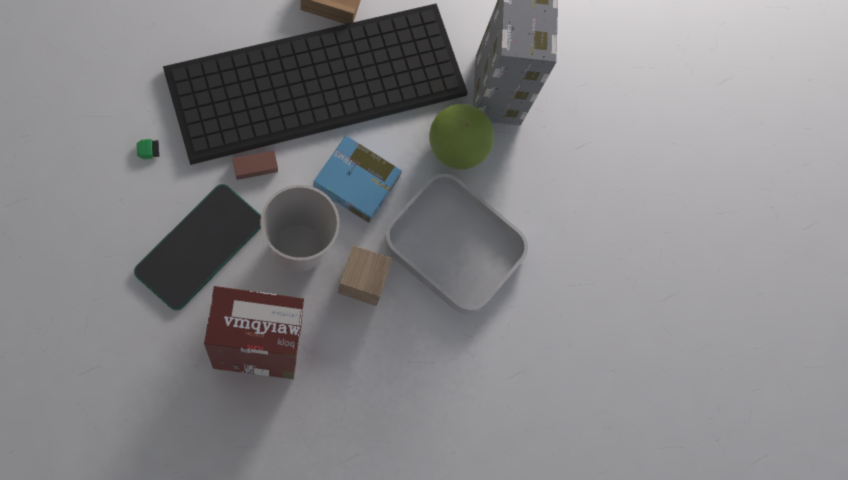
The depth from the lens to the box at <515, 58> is 1.21 m.
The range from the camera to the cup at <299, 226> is 1.31 m.
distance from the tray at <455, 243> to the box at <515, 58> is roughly 0.25 m
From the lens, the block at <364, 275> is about 1.26 m away.
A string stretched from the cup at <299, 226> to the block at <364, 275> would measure 0.11 m.
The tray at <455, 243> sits 1.34 m from the camera.
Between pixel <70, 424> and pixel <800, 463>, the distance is 0.86 m.
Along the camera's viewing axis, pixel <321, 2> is 1.37 m out.
